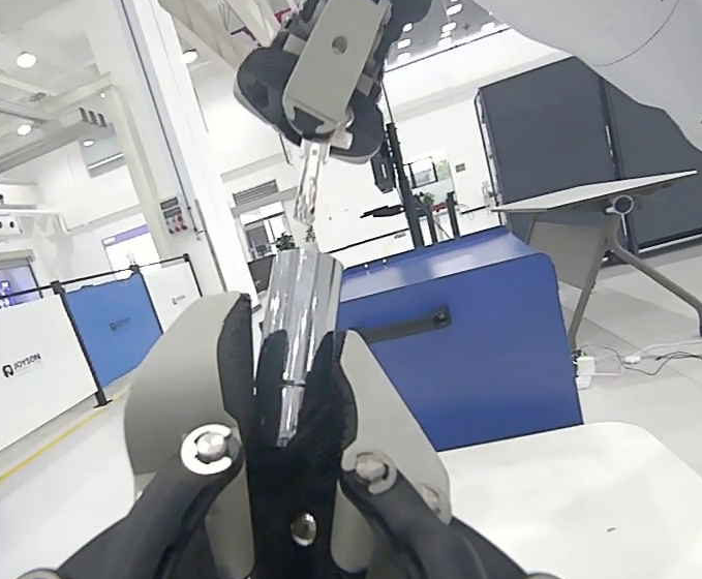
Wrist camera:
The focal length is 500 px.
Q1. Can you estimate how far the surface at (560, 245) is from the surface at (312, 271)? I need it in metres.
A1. 2.81

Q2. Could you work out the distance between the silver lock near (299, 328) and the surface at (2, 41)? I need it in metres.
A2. 6.18

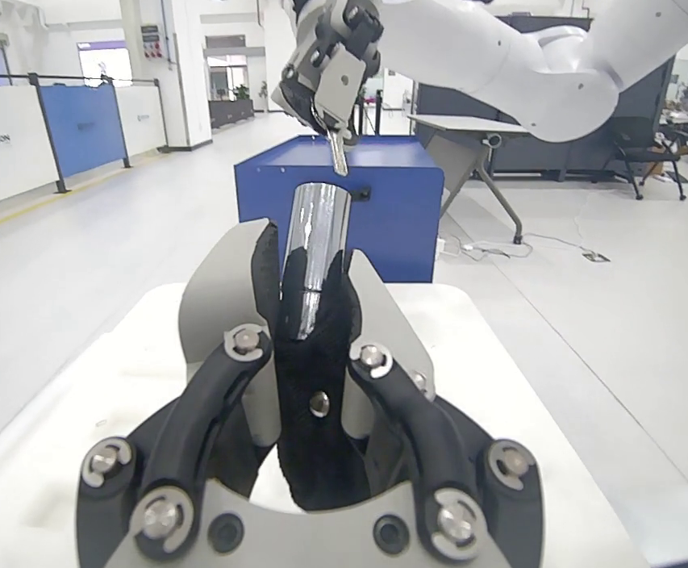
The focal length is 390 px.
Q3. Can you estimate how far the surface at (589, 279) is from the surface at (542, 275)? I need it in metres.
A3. 0.24

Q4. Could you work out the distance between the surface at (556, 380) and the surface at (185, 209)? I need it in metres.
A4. 3.02

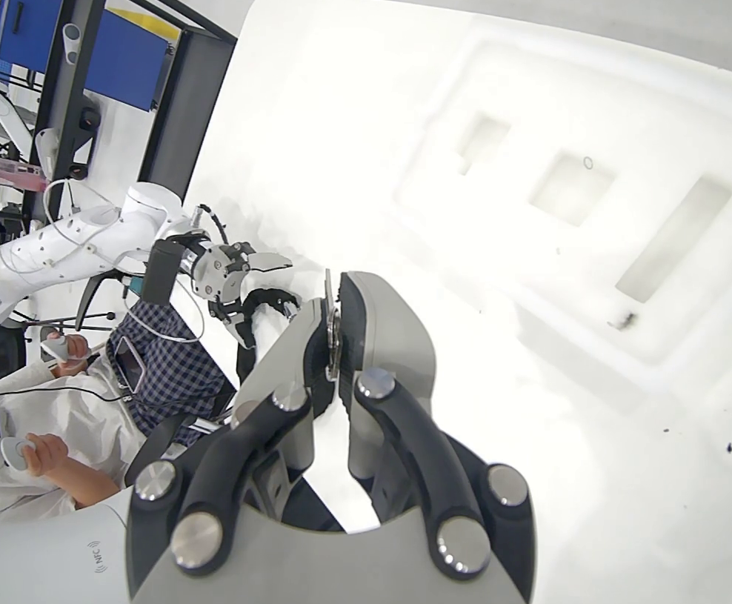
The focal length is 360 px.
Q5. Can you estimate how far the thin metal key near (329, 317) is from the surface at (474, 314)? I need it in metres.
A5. 0.28

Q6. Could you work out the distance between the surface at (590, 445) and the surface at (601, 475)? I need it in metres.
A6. 0.03

